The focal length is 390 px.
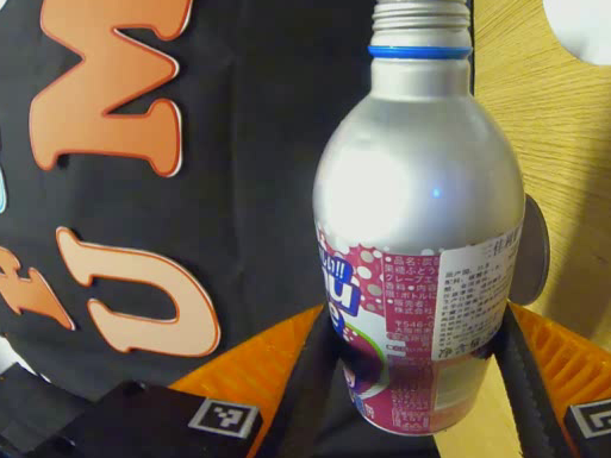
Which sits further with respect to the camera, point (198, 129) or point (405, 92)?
point (198, 129)

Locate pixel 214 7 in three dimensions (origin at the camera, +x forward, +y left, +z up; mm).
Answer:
(496, 167, 375)

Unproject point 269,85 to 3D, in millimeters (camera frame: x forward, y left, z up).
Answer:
(541, 63, 242)

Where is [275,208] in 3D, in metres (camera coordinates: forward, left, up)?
(0.608, 0.048, 0.035)

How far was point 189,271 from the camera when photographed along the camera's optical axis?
650mm

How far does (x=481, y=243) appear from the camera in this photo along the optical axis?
0.293ft

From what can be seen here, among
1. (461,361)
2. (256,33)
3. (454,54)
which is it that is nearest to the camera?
(454,54)

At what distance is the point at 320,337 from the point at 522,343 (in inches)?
2.68

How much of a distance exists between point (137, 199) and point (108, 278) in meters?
0.21

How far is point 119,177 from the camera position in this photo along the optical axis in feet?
1.95

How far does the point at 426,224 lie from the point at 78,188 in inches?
27.24

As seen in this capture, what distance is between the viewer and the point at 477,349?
0.11m

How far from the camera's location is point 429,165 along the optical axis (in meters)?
0.09

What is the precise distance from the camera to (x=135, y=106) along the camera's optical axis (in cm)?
54.7

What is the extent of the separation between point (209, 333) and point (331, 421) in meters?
0.38

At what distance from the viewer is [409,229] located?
88 mm

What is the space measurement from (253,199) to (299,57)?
0.853 ft

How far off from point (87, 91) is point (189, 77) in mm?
196

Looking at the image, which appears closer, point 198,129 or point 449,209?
point 449,209

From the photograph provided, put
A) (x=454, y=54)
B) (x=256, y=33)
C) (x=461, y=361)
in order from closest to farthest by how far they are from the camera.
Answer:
(x=454, y=54) → (x=461, y=361) → (x=256, y=33)

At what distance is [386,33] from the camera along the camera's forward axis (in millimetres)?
85

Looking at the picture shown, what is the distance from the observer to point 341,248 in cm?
10.3

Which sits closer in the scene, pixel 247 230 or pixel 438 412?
pixel 438 412
